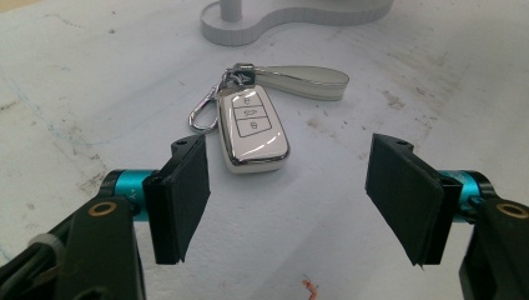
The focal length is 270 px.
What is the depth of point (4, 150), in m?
0.173
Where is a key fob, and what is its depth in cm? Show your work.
Pixel: (256, 148)
Edges: (220, 134), (280, 124)
Size in the image = √((280 - 220)² + (134 - 124)²) = 61 px
True size ≈ 3.9 cm
Depth = focal length · true size / size in the image = 270 · 3.9 / 61 = 17.3 cm
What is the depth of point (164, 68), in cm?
22.7
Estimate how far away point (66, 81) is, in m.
0.212
